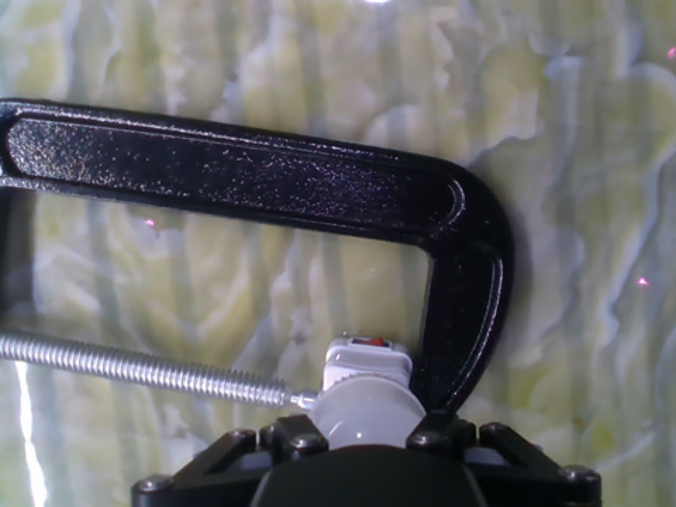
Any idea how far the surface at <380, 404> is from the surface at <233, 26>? Looks like 20.9 cm.
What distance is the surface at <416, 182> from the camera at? It's roughly 30.6 cm from the lens.
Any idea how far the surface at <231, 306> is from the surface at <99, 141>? Straight line: 10.4 cm.
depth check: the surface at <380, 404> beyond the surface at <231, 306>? No.
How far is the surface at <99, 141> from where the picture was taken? That's 32.0 cm.
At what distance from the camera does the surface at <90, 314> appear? Estimated at 34.3 cm.
